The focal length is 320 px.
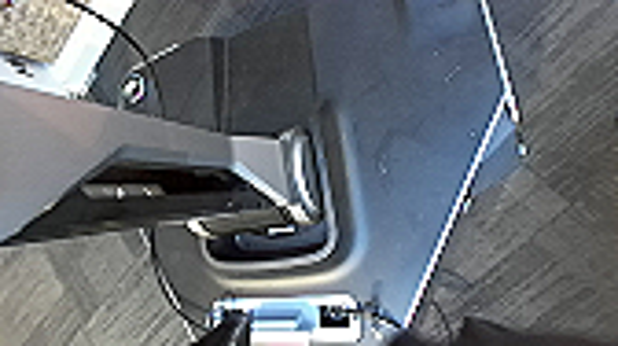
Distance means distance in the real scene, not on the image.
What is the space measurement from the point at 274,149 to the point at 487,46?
11.36 inches

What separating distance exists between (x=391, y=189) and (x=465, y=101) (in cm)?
13.8

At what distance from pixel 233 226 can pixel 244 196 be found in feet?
0.420

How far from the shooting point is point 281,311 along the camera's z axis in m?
0.442

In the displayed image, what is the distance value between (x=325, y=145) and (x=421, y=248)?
0.602ft

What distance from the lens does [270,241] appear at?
1.659 ft

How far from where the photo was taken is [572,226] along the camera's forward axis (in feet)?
1.874

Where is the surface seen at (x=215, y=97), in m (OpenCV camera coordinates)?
(-0.149, -0.137, 0.564)

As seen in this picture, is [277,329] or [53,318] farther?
[53,318]

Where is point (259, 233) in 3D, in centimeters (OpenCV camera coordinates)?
(-6.5, 9.3, 51.1)

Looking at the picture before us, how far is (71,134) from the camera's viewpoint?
17.4 centimetres

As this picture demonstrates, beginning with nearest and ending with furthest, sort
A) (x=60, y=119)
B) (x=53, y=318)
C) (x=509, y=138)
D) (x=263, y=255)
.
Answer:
(x=60, y=119) → (x=509, y=138) → (x=263, y=255) → (x=53, y=318)

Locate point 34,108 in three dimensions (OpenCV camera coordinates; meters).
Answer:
(-0.134, -0.034, 0.161)

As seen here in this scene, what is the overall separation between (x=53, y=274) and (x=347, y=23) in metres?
1.251

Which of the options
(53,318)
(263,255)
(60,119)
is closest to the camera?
(60,119)

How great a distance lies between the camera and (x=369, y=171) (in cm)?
42.3

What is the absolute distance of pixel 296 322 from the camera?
42.0cm

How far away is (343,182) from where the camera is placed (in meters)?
0.435

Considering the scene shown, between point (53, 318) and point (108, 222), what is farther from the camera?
point (53, 318)

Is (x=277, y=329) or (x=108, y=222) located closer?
(x=108, y=222)

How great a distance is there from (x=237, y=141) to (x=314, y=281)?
0.738 feet

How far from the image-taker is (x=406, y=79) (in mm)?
421

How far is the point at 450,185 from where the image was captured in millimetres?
381
